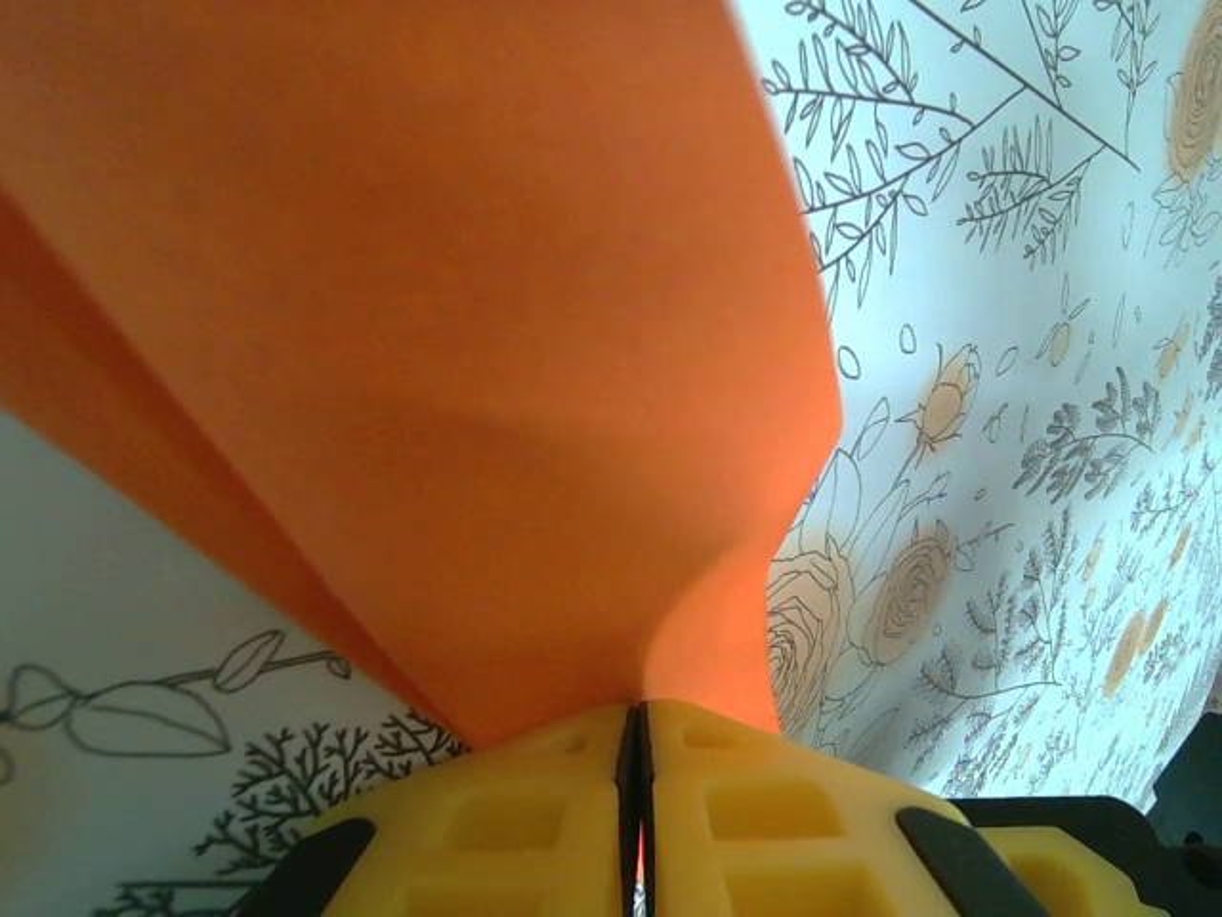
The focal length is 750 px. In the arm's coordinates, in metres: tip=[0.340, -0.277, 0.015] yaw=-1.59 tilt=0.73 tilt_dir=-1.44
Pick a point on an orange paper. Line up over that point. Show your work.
Orange paper: pixel (443, 285)
Where the gripper would land: (631, 731)
Error right in the image ≈ -0.021 m
Error up in the image ≈ 0.058 m
Image right, in the arm's axes = (cos(yaw), sin(yaw)) = (cos(-1.59), sin(-1.59)) = (-0.019, -1.000)
Image up, in the arm's axes = (-sin(yaw), cos(yaw)) = (1.000, -0.019)
Move = error right * image right + error up * image up = -0.021 * (-0.019, -1.000) + 0.058 * (1.000, -0.019) = (0.058, 0.020) m
Target = tip + move = (0.340, -0.277) + (0.058, 0.020) = (0.398, -0.257) m
Length of the move = sqrt(0.058^2 + 0.020^2) = 0.061 m
Lined up before moving (within 0.02 m)? 0.061 >= 0.02, so no
